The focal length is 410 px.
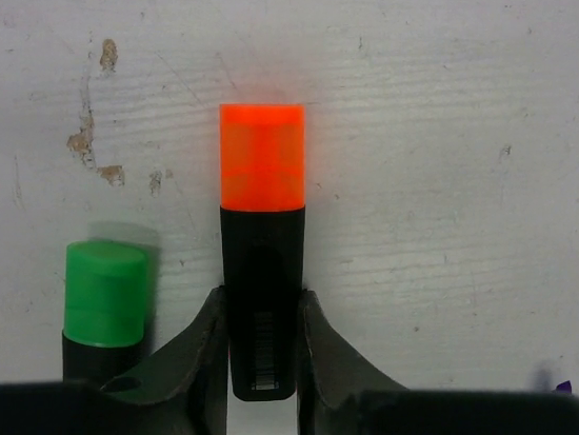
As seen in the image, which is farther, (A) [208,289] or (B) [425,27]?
(A) [208,289]

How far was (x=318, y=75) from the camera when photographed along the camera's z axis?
133 mm

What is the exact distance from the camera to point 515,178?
14.2cm

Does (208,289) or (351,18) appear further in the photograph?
(208,289)

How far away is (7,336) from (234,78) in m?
0.13

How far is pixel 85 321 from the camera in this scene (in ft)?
0.45

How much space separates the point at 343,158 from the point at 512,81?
6.1 cm

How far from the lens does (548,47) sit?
132 mm

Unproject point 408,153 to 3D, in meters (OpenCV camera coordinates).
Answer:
(0.041, -0.022, 0.140)

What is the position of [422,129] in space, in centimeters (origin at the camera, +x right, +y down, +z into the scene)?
(4.5, -3.0, 13.8)

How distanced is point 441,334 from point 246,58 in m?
0.12

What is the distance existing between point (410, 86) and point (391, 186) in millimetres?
33

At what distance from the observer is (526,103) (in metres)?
0.14

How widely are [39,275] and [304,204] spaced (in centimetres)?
10.0

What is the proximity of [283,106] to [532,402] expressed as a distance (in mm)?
104

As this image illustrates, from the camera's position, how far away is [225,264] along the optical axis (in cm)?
13.5

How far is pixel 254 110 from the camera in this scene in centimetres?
12.1

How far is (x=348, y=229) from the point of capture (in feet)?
0.48

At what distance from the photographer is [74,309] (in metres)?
0.14

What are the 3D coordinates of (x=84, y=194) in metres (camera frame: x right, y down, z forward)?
(-0.071, -0.008, 0.142)
